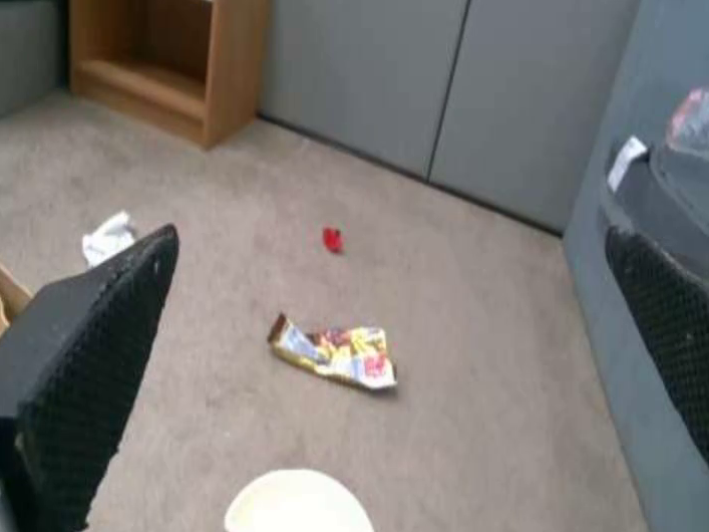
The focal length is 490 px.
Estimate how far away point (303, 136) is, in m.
1.586
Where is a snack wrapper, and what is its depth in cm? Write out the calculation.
Location: (345, 355)
Edge pixels: (270, 344), (390, 361)
Size in pixels = sqrt((390 - 270)^2 + (361 - 344)^2) = 121 px
True size ≈ 19.1 cm
Depth = focal length * true size / size in pixels = 490 * 19.1 / 121 = 77.3 cm
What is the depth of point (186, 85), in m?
1.425
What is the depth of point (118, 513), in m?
0.512
